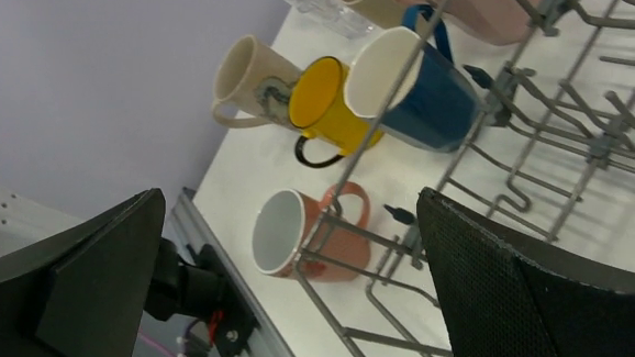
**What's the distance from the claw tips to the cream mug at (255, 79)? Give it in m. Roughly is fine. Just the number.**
0.37

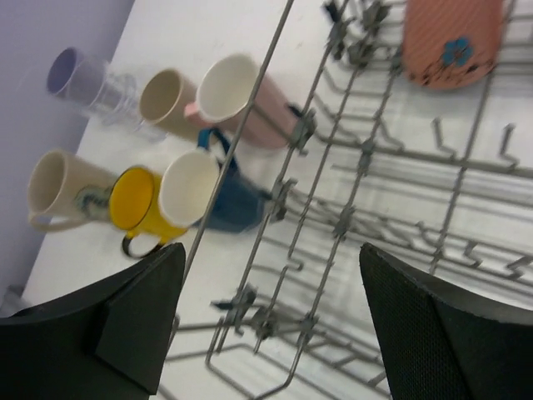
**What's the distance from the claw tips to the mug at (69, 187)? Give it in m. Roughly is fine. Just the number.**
0.38

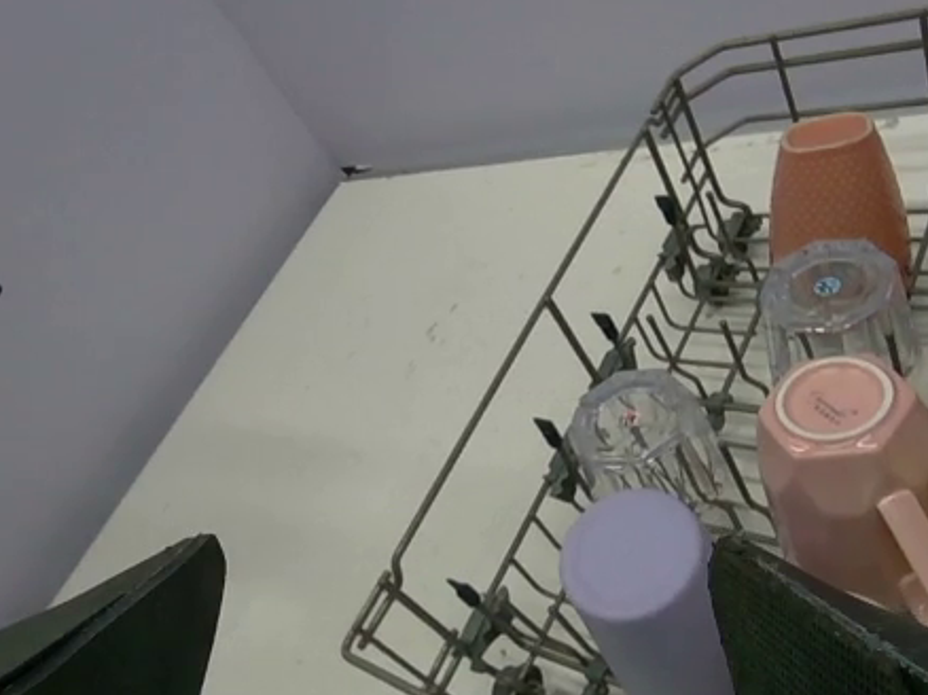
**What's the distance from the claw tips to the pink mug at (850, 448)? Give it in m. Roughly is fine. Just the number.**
0.24

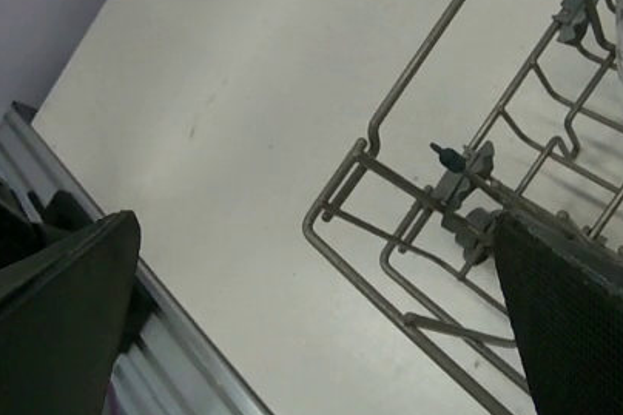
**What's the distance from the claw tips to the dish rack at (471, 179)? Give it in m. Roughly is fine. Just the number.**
0.17

